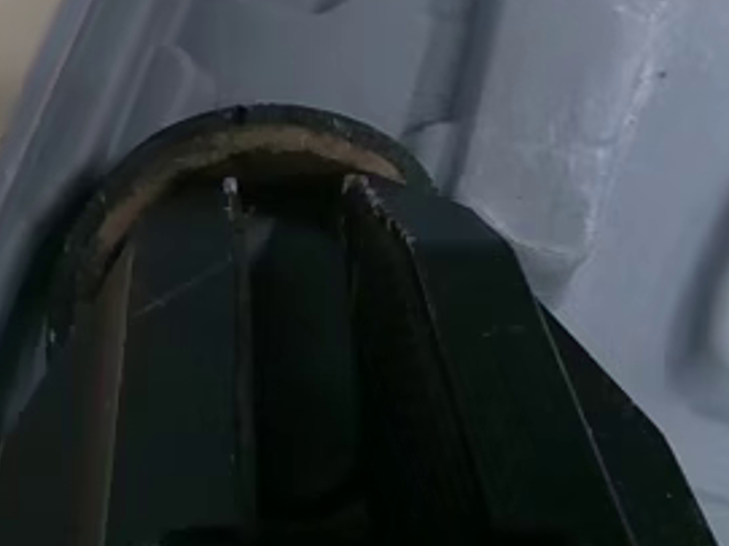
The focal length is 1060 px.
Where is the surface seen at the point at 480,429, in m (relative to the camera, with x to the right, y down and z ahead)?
(0.007, 0.009, 0.066)

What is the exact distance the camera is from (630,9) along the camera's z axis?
4.80 inches

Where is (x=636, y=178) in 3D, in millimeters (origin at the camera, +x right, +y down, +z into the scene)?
(29, -11, 120)

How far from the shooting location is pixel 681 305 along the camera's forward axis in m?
0.115

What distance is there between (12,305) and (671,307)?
6.6 cm

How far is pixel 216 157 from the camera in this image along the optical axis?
0.338ft

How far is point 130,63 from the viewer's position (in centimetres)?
10.9

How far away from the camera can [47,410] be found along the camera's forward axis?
0.219 ft

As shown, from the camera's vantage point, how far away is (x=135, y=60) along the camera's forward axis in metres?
0.110

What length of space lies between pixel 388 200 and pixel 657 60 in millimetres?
50

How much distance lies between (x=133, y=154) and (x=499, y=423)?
0.052m

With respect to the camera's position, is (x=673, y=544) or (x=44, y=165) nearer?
(x=673, y=544)

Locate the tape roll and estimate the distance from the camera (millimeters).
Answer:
(246, 125), 105 millimeters

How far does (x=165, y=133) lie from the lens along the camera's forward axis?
104 millimetres

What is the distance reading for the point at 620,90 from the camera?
0.118 meters

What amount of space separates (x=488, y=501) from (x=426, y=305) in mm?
15
